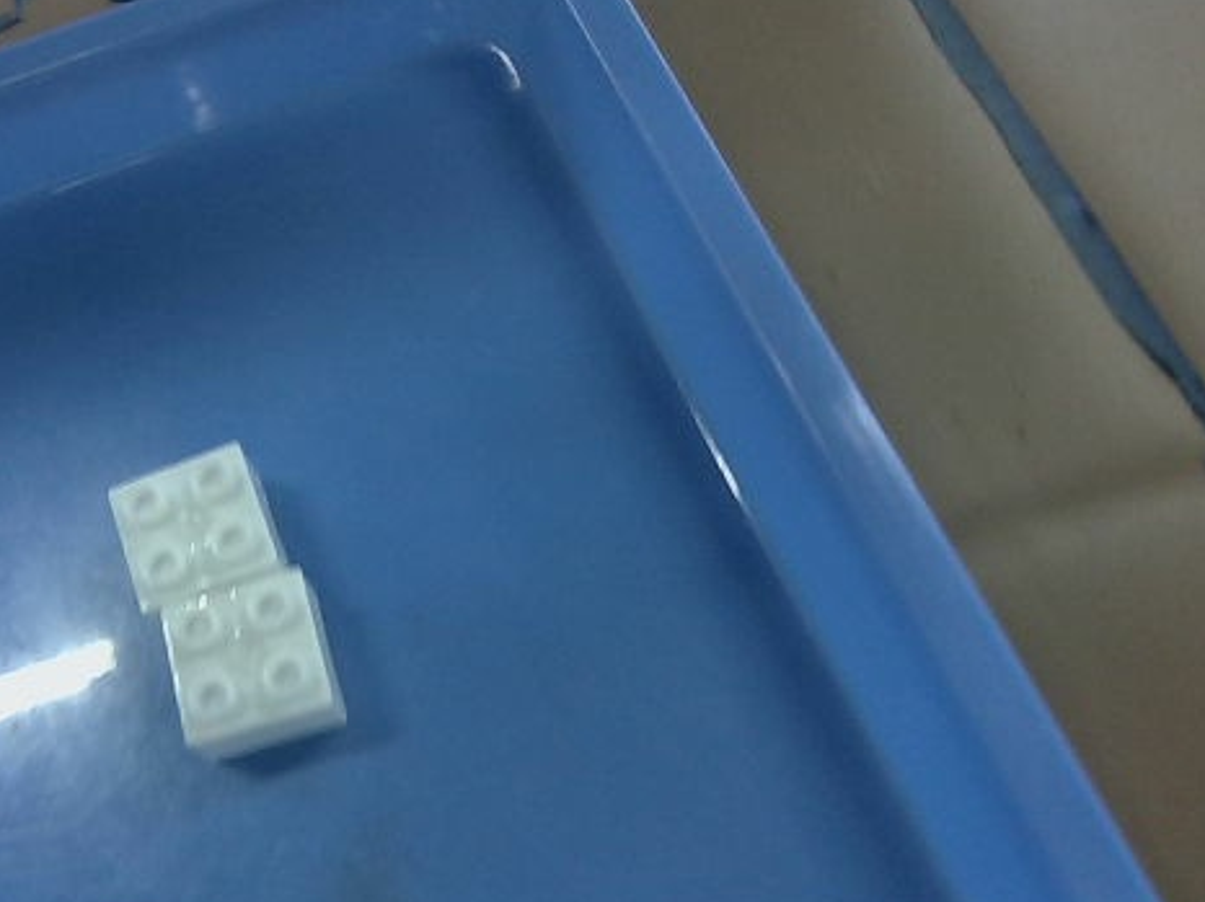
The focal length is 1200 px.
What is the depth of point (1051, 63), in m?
0.317
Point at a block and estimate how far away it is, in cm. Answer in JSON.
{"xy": [254, 675], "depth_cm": 25.3}
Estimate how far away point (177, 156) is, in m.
0.332
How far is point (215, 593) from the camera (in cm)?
26.0
